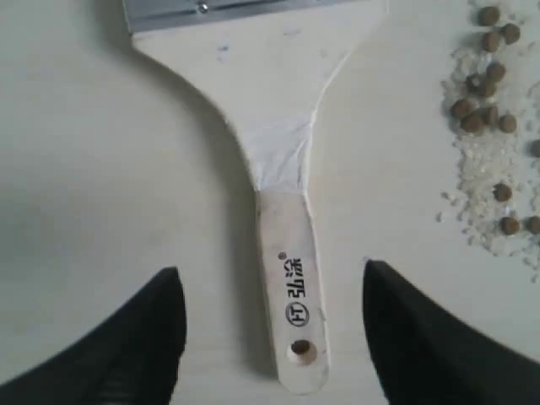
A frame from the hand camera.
What is the Euclidean distance between the paint brush located at x=283, y=169 and the point at x=285, y=94? Around 2.9 centimeters, point to point.
How far back from the lens is the paint brush located at x=283, y=169? Looks like 16.8 centimeters.
From the camera, how far is the point at x=431, y=386? 7.5 centimeters from the camera.
